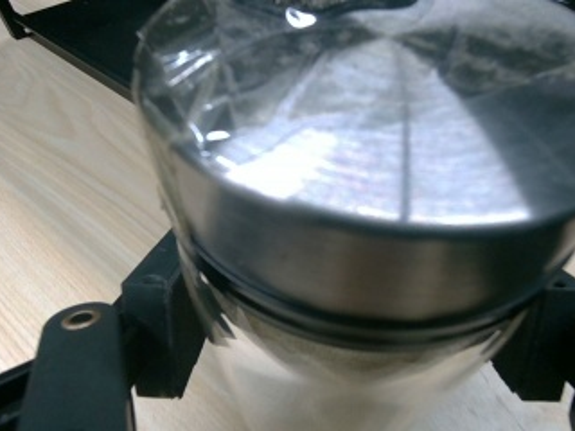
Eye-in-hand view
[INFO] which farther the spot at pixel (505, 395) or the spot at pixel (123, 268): The spot at pixel (123, 268).
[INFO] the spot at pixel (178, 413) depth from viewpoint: 14.6 centimetres.
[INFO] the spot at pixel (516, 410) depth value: 14.5 centimetres.
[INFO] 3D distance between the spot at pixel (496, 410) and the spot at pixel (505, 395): 0.7 centimetres.
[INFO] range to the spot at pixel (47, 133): 24.9 centimetres.
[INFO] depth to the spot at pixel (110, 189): 22.0 centimetres.
